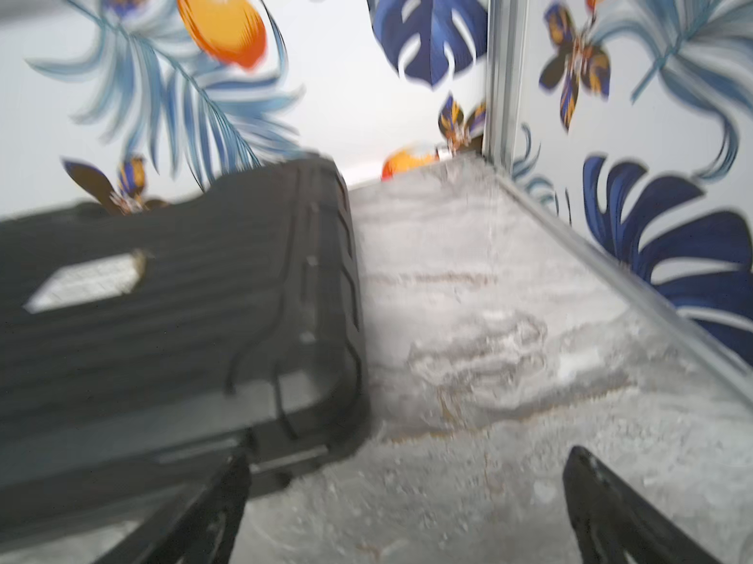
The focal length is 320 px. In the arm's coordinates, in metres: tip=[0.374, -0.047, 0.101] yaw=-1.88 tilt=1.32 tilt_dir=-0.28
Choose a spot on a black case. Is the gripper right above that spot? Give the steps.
Black case: pixel (159, 311)
Spot straight below the gripper: (432, 553)
Offset right in the picture ≈ -0.149 m
Offset up in the picture ≈ 0.093 m
Picture right, in the arm's axes = (cos(yaw), sin(yaw)) = (cos(-1.88), sin(-1.88)) = (-0.304, -0.953)
Picture up, in the arm's axes = (-sin(yaw), cos(yaw)) = (0.953, -0.304)
Move = offset right × picture right + offset up × picture up = -0.149 × (-0.304, -0.953) + 0.093 × (0.953, -0.304) = (0.134, 0.114) m
Target = tip + move = (0.374, -0.047) + (0.134, 0.114) = (0.508, 0.067) m
Distance to move = √(0.134² + 0.114²) = 0.176 m
Lined up (within 0.02 m)? 0.176 ≥ 0.02, so no
